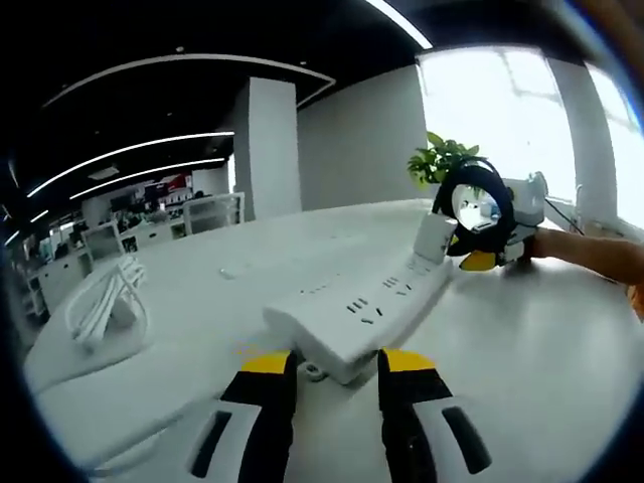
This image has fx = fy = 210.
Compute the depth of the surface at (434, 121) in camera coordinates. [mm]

I'd say 1890 millimetres.

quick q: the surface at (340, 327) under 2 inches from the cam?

No.

